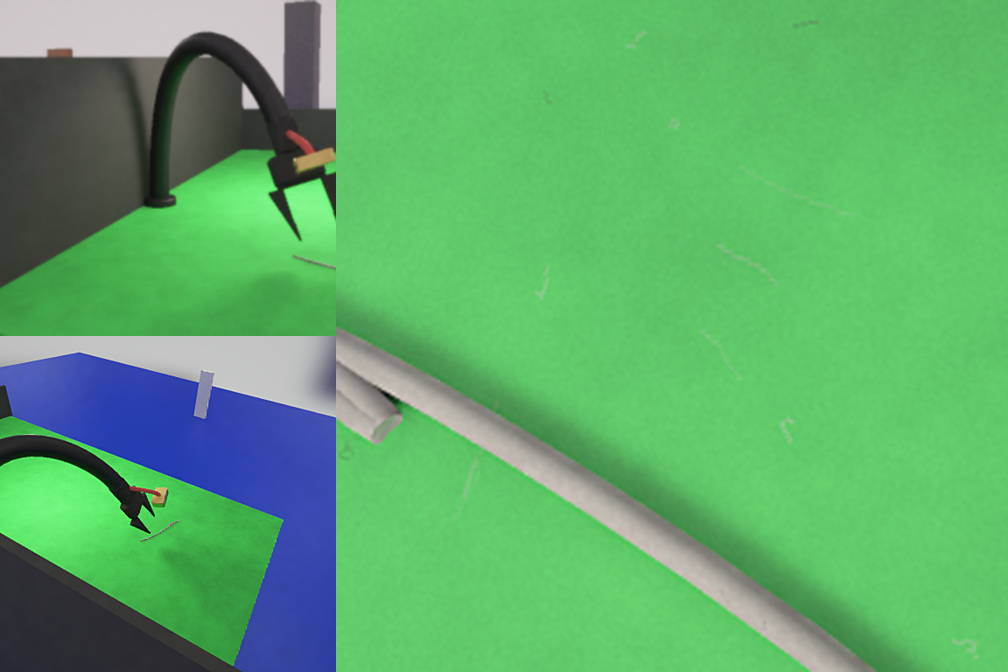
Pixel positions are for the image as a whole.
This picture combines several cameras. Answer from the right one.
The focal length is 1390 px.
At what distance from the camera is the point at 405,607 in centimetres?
19.0

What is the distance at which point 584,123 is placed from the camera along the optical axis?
0.198 meters

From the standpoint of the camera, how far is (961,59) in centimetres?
18.7

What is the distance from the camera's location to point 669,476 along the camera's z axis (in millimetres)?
185

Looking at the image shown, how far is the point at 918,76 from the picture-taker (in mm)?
188

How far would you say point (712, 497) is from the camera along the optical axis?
0.183 meters

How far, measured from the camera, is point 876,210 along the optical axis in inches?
7.31
